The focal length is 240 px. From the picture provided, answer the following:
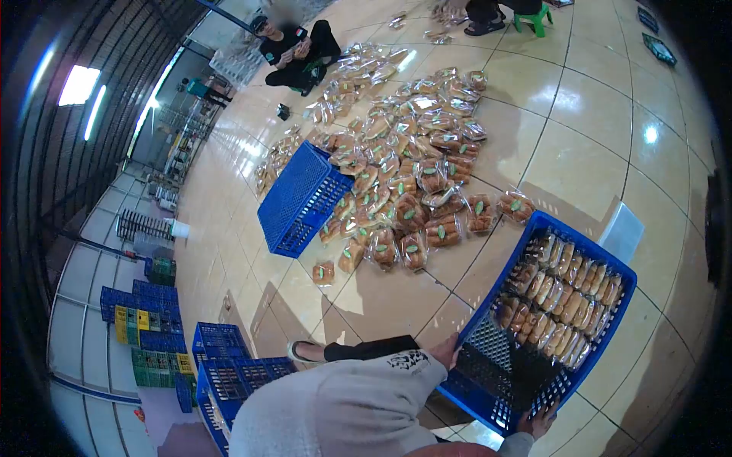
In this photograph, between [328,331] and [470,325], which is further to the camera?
[328,331]

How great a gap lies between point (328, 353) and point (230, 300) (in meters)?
1.58

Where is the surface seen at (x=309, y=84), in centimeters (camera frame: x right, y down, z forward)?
(-54.5, -139.9, 189.0)

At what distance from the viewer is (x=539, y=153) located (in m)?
0.69

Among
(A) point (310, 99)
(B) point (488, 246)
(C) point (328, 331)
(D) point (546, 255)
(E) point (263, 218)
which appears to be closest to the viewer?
(D) point (546, 255)

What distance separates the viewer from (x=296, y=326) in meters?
1.21

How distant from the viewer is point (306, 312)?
1.18m

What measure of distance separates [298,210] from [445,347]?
0.92 metres

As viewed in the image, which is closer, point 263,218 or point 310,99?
point 263,218

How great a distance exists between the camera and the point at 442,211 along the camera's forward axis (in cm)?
85.0

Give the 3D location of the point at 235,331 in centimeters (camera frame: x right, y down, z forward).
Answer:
(-107.7, 84.0, 158.7)

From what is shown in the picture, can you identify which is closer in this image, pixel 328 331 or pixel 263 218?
pixel 328 331

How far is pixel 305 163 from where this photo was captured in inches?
45.51

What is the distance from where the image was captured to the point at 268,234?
1.25 metres

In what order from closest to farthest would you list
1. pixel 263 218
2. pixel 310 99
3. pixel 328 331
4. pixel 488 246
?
pixel 488 246 < pixel 328 331 < pixel 263 218 < pixel 310 99

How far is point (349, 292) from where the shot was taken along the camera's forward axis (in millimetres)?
1036

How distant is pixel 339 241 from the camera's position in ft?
3.68

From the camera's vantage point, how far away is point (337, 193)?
1182mm

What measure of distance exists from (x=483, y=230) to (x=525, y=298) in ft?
0.96

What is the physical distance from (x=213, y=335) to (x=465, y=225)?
195.7 centimetres

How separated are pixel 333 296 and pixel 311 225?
0.39 m

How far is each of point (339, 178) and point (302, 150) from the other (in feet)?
1.09

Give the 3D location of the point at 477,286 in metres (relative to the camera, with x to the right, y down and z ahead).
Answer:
(0.377, 0.192, 0.715)
